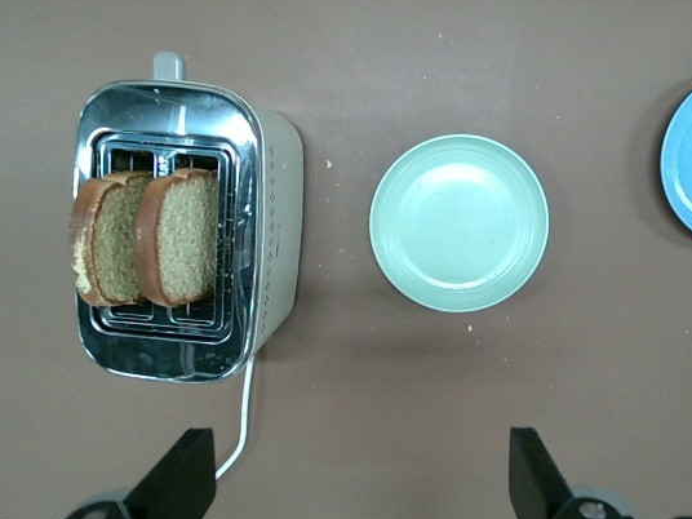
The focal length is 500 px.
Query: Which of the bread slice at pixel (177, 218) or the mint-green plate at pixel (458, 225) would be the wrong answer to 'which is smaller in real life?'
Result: The mint-green plate
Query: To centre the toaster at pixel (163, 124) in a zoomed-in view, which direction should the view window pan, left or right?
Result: Left
